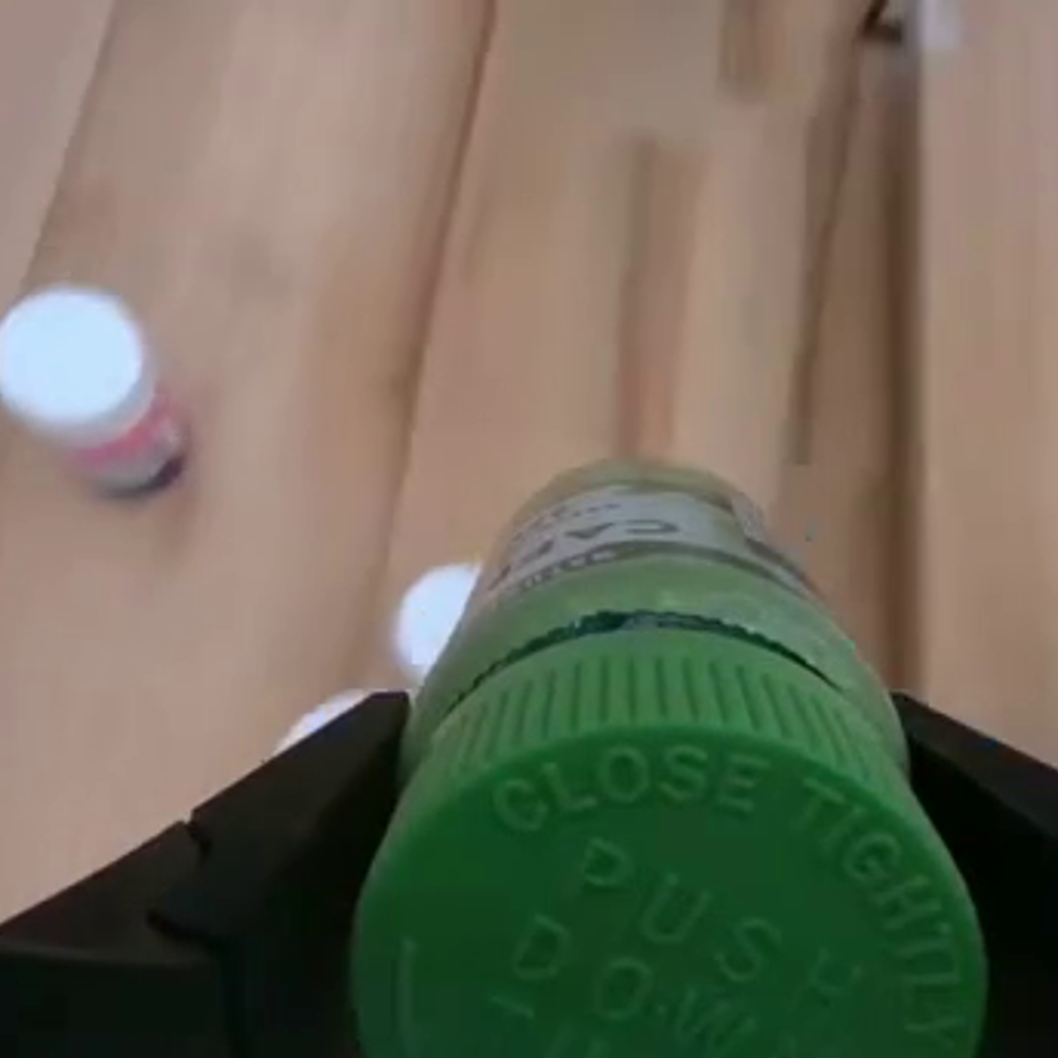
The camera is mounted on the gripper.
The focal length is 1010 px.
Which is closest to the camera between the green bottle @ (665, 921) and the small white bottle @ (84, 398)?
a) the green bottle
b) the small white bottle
a
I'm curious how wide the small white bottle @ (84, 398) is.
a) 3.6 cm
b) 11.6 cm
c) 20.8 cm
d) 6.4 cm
a
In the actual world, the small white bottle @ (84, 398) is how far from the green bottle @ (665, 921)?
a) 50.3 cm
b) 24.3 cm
b
